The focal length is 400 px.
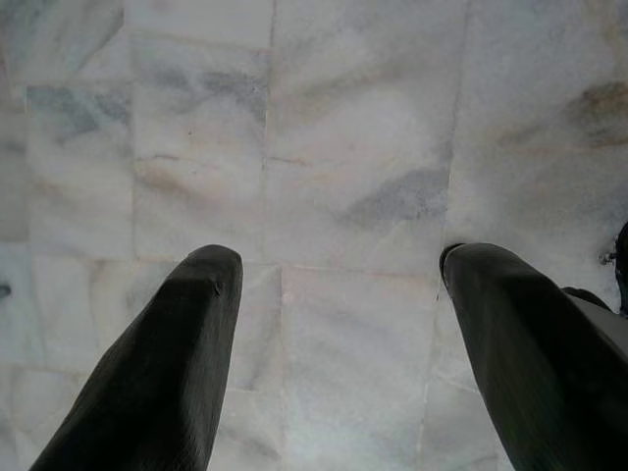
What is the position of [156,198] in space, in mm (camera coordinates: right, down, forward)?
(-310, -74, 760)

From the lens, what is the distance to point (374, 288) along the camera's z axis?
0.67m

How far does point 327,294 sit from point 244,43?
46.0 cm

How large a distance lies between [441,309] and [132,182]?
2.026 ft

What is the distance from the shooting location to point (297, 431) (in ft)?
2.38

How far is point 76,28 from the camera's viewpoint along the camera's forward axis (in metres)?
0.80

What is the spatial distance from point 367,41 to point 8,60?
0.78 metres

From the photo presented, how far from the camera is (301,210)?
27.03 inches

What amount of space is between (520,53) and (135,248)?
752mm

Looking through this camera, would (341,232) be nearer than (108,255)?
Yes

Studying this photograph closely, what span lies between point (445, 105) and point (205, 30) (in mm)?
442

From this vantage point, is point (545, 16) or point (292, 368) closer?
point (545, 16)

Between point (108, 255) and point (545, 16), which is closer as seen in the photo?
point (545, 16)

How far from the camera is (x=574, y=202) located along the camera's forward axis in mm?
593

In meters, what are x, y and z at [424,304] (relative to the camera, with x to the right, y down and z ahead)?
(0.173, 0.110, 0.650)

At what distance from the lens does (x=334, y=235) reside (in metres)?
0.68

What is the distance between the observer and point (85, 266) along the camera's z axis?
0.83m

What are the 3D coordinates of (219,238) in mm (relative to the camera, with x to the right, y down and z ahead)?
(-181, 3, 730)

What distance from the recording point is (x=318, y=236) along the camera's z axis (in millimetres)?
683

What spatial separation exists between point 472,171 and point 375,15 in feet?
0.97

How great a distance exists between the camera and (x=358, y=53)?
64.5 cm
